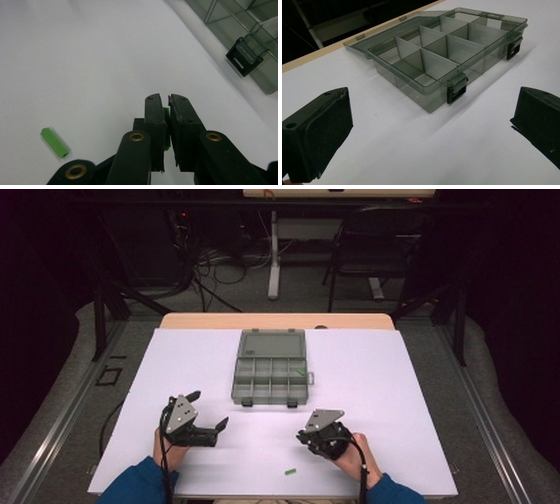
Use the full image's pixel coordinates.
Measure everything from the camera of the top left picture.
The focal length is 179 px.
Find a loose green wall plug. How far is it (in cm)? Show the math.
Pixel: (53, 143)
Edge pixels: (43, 128), (65, 156)
Apparent size = √((65 - 43)² + (156 - 128)²) = 36 px
Actual size ≈ 2.6 cm
Distance from the camera = focal length · actual size / apparent size = 179 · 2.6 / 36 = 12.9 cm
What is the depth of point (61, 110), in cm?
13.8
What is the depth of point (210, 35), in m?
0.18
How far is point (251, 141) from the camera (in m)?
0.14
